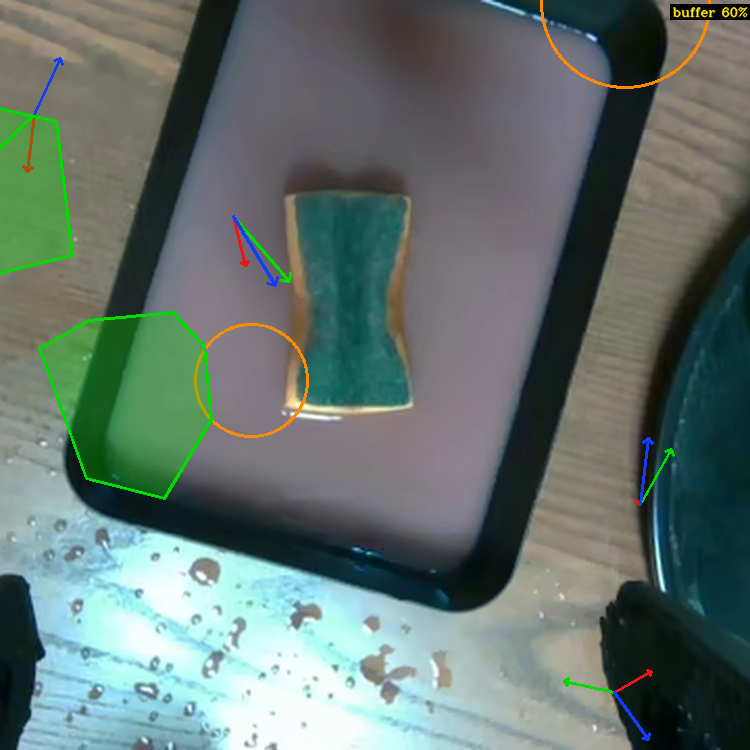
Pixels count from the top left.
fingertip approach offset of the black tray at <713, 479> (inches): 8
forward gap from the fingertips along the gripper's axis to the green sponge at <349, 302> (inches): 8
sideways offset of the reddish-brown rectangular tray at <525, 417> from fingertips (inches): 4 to the right
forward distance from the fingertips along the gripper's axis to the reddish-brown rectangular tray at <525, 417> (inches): 8
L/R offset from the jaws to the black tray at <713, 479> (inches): 7 to the right
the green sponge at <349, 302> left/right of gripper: right
